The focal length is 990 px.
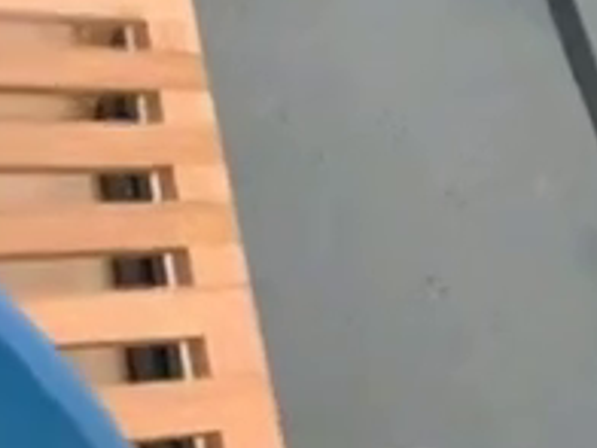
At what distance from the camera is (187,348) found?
263 millimetres

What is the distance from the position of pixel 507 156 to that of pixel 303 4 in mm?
449

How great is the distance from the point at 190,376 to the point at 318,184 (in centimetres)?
133.3

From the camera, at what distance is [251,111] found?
5.323ft

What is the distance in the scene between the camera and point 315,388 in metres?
1.388

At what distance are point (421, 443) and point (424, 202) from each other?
42.5cm

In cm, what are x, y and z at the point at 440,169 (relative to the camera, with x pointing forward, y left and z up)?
(168.2, -24.0, 8.9)

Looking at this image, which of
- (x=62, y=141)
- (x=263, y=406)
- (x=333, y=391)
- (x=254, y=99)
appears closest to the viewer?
(x=263, y=406)

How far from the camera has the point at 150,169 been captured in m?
0.289

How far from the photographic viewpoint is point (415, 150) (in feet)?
5.542

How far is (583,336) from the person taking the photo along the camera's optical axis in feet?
5.216

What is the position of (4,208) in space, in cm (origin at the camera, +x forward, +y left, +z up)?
(26.6, 7.9, 0.4)

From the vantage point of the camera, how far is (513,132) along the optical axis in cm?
178.4

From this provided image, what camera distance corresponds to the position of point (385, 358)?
1.453m

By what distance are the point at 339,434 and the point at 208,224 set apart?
3.683 feet

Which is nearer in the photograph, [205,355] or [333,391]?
[205,355]

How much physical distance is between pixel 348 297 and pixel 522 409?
12.44 inches

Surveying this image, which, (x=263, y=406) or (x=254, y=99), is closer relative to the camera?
(x=263, y=406)

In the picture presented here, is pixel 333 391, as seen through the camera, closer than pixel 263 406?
No

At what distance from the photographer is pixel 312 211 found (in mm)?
1553

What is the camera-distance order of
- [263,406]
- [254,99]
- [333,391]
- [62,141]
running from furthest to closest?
1. [254,99]
2. [333,391]
3. [62,141]
4. [263,406]

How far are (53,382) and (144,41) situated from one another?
0.602 ft

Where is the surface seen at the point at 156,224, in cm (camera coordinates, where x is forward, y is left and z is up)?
(27.7, 3.9, 0.0)
